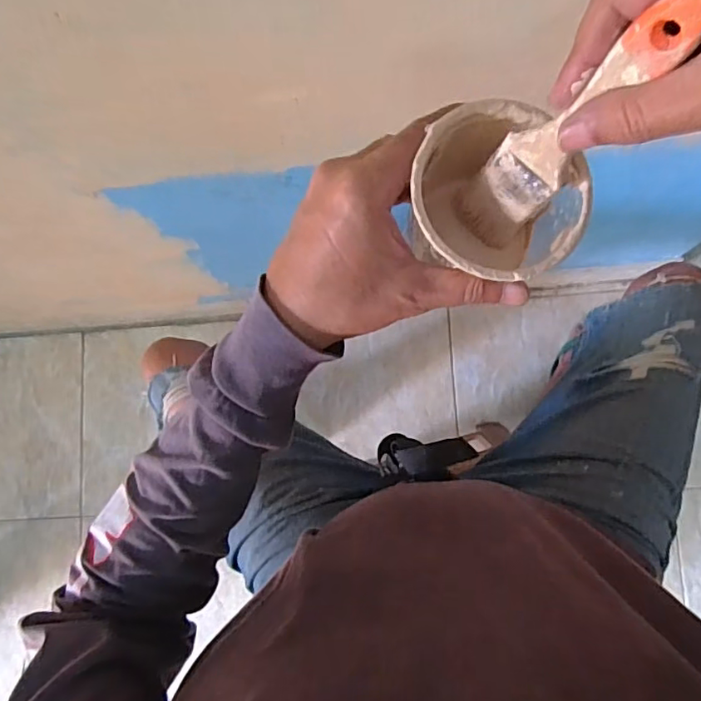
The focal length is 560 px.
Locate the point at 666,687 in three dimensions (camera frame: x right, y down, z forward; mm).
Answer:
(135, 144, 227)

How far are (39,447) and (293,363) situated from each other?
1134 mm

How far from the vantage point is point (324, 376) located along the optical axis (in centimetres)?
115.2

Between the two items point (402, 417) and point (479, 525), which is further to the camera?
point (402, 417)

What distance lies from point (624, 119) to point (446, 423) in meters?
0.946

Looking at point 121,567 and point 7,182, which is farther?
point 7,182

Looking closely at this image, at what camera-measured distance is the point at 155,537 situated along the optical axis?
0.334 meters

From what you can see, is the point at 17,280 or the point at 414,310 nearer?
the point at 414,310

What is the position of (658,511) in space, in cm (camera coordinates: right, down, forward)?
(30.3, 15.9, 53.3)

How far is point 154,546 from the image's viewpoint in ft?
1.094

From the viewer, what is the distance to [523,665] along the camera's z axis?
0.775 ft

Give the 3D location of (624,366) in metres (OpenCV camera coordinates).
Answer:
(0.292, 0.018, 0.587)

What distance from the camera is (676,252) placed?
95.7cm

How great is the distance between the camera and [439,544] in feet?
1.150

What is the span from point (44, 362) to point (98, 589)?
3.449 feet

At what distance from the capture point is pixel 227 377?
30.8 cm

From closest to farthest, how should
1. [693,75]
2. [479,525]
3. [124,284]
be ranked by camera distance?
1. [693,75]
2. [479,525]
3. [124,284]

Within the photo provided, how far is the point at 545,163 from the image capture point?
0.862 ft

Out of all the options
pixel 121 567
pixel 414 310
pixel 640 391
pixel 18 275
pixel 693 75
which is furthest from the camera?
pixel 18 275

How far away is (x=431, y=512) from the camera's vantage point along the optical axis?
396mm

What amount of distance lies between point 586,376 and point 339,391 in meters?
0.625

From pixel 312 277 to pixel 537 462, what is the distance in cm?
40.1

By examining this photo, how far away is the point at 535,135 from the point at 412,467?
339 mm
